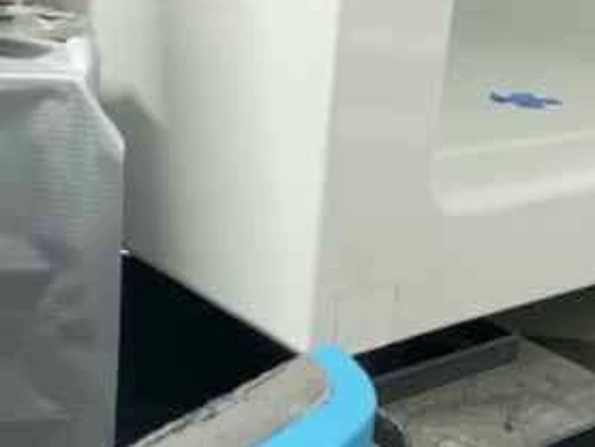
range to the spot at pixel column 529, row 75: 0.410 m
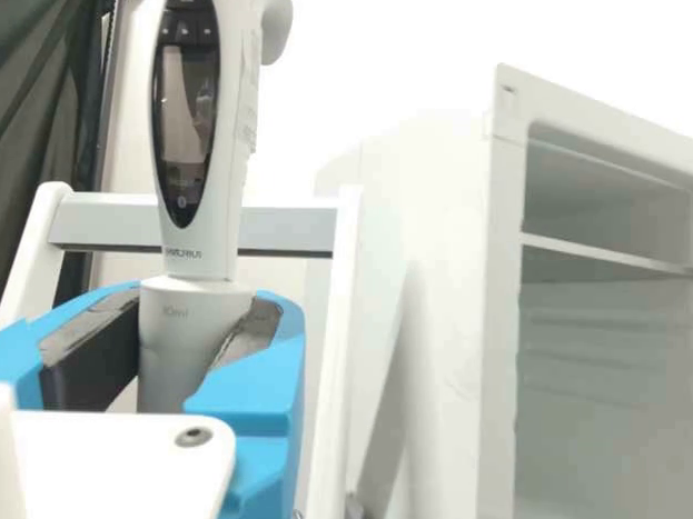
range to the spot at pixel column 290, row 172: 1.225 m
